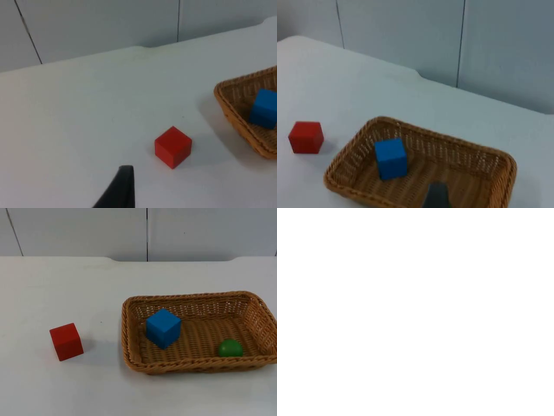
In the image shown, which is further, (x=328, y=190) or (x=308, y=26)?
(x=308, y=26)

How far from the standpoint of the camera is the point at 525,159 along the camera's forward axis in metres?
0.637

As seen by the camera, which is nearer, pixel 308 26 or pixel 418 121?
pixel 418 121

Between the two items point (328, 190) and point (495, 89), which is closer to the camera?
point (328, 190)

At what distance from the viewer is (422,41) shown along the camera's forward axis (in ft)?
2.873

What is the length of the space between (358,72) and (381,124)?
0.328 m

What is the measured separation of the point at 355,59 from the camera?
39.04 inches

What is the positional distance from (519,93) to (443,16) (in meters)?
0.273

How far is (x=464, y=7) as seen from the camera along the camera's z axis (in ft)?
2.508

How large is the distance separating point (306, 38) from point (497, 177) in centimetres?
83.3

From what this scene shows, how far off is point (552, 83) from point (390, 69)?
440 millimetres

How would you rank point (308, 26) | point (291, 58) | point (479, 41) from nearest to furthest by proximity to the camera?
1. point (479, 41)
2. point (291, 58)
3. point (308, 26)

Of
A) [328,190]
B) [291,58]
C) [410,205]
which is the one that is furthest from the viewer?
[291,58]

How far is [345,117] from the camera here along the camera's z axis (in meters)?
0.754

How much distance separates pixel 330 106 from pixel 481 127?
36.7 cm

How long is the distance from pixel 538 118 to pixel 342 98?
18.87 inches

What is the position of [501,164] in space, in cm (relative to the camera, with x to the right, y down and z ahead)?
(15.0, 10.6, 55.6)

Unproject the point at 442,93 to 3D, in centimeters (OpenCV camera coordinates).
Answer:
(7.0, -2.6, 83.2)

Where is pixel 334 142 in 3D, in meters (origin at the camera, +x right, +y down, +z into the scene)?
(-0.171, 0.082, 0.682)

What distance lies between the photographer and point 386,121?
2.090ft

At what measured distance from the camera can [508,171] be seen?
1.736 ft

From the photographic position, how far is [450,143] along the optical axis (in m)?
0.591

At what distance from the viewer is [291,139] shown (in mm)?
631
